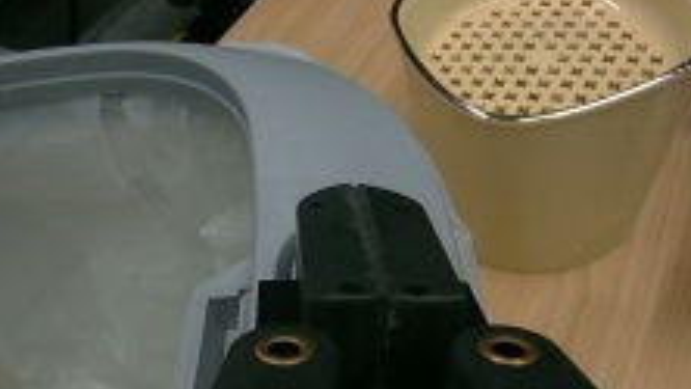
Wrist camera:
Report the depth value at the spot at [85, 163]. 19.6 cm
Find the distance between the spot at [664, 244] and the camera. 40.7 cm
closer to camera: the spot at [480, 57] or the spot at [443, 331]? The spot at [443, 331]
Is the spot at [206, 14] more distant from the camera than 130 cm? Yes
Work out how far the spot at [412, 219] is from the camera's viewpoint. 10.7 cm
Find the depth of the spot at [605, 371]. 35.6 cm
